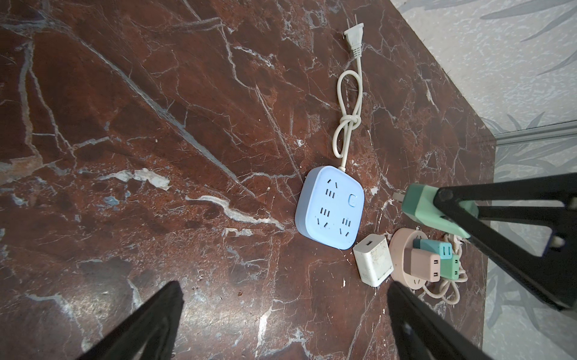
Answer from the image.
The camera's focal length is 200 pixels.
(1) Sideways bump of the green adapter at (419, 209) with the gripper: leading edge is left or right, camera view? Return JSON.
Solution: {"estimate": "right"}
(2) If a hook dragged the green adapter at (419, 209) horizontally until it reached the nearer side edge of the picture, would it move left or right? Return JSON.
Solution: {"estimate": "right"}
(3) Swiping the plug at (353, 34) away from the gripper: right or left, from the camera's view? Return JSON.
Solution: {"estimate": "right"}
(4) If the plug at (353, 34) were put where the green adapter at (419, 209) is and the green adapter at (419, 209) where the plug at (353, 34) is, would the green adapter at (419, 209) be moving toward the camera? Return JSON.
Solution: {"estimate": "no"}
